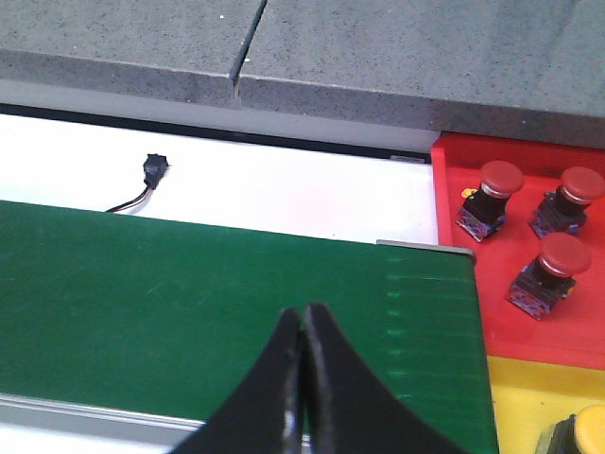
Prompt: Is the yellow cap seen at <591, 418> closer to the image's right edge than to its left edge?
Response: yes

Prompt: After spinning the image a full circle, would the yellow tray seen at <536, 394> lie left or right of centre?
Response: right

